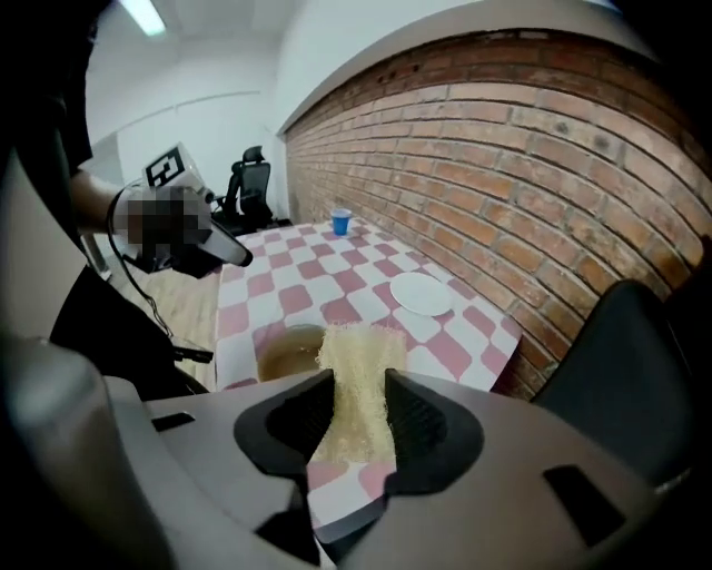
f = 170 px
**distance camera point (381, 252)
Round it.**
22 inches

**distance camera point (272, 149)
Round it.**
77 inches

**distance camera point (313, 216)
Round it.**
59 inches

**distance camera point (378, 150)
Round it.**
23 inches

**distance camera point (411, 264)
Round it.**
20 inches

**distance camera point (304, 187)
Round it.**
62 inches

